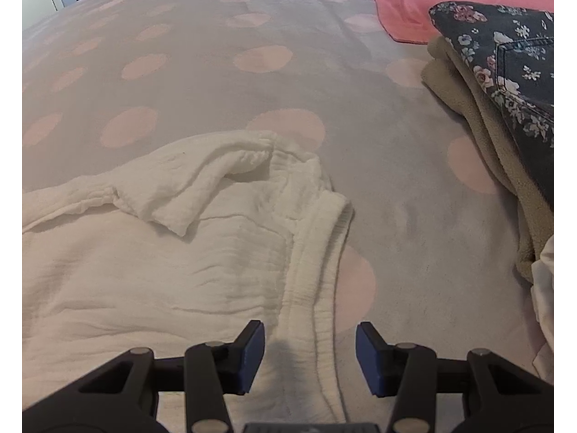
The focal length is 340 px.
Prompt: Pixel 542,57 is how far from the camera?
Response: 21.7 centimeters

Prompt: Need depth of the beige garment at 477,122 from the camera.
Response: 26.4 centimeters

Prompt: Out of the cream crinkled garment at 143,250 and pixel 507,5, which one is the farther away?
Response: pixel 507,5

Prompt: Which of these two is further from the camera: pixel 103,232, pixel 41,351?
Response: pixel 103,232

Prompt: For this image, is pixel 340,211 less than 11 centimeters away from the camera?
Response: nope

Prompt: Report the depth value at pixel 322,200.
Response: 25.6 centimeters

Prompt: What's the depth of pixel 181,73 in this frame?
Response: 39.7 centimeters

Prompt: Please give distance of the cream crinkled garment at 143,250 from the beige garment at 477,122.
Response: 29.9 centimeters

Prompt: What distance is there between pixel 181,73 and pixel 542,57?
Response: 39.9 centimeters

